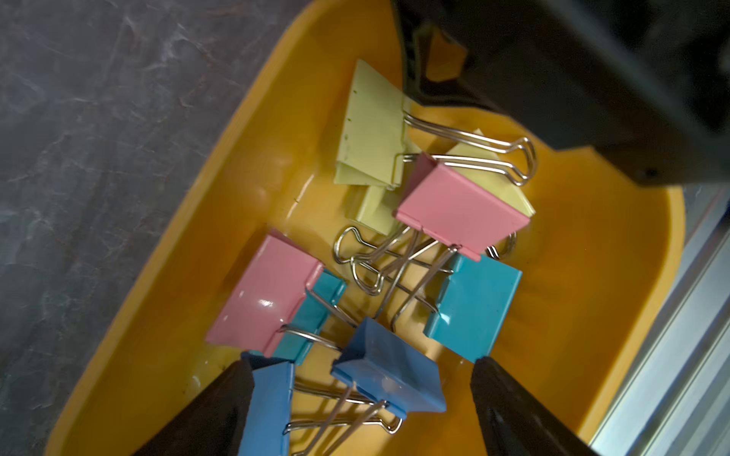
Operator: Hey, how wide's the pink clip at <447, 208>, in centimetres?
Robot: Around 3.1 cm across.
